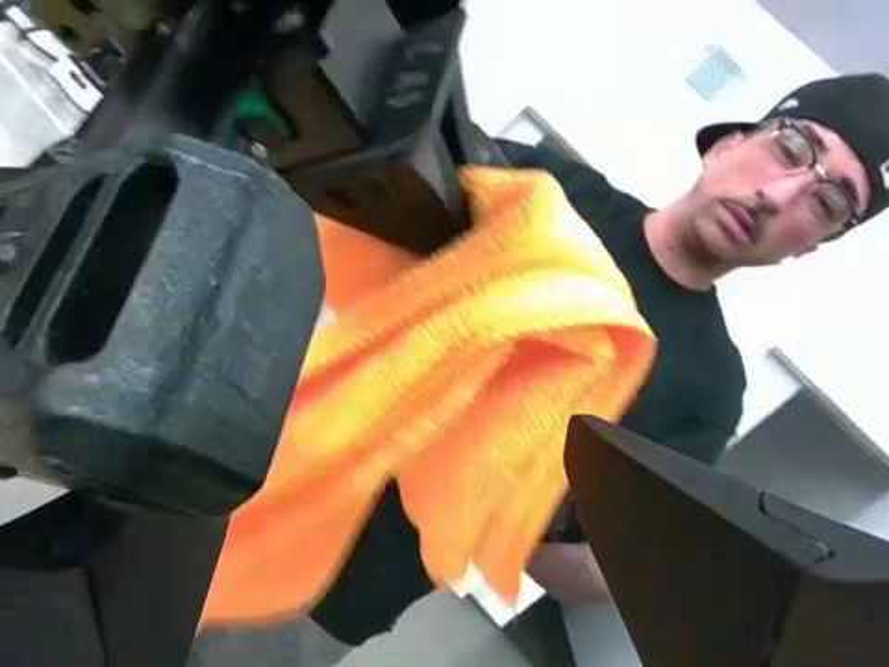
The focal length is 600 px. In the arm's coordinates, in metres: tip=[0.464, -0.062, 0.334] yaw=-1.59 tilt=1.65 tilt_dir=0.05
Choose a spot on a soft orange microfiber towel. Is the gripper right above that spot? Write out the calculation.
Soft orange microfiber towel: at (486, 341)
Where the gripper would land: below the picture
Offset right in the picture ≈ 0.001 m
Offset up in the picture ≈ 0.018 m
Picture right, in the arm's axes = (cos(yaw), sin(yaw)) = (cos(-1.59), sin(-1.59)) = (-0.019, -1.000)
Picture up, in the arm's axes = (-sin(yaw), cos(yaw)) = (1.000, -0.019)
Move = offset right × picture right + offset up × picture up = 0.001 × (-0.019, -1.000) + 0.018 × (1.000, -0.019) = (0.018, -0.001) m
Goal = tip + move = (0.464, -0.062) + (0.018, -0.001) = (0.482, -0.063) m
Length of the move = √(0.018² + (-0.001)²) = 0.018 m
Lined up (within 0.02 m)? 0.018 < 0.02, so yes
